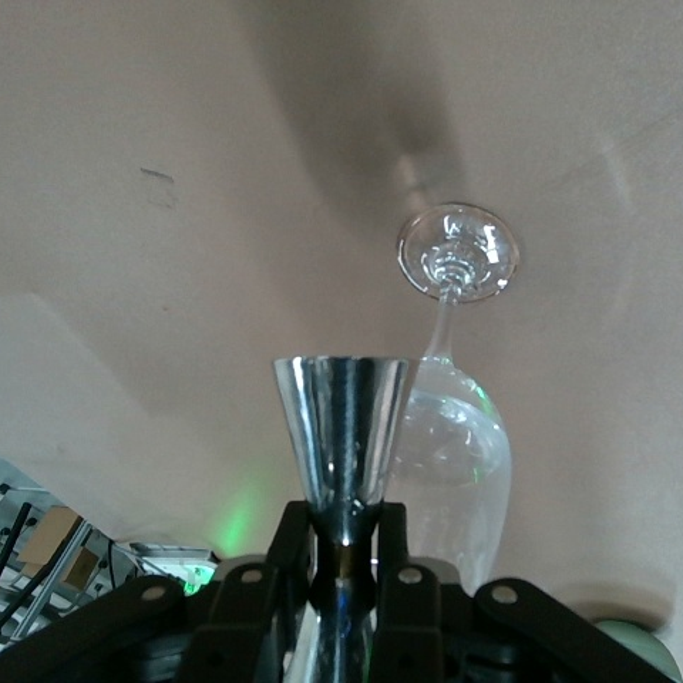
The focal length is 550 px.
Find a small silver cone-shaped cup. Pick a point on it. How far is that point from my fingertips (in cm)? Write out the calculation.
Where the fingertips would meet: at (344, 556), depth ≈ 16.4 cm
Small silver cone-shaped cup: at (343, 404), depth ≈ 13.4 cm
Forward = object depth − fingertip depth = 13.4 − 16.4 = -3.0 cm
Right of the fingertips ≈ 0.2 cm
Down from the fingertips ≈ -4.8 cm
Distance = √(forward² + right² + down²) = √((-3.0)² + 0.2² + (-4.8)²) = 5.7 cm
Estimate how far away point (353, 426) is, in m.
0.135
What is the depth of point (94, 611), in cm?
10.5
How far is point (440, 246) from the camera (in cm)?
31.3
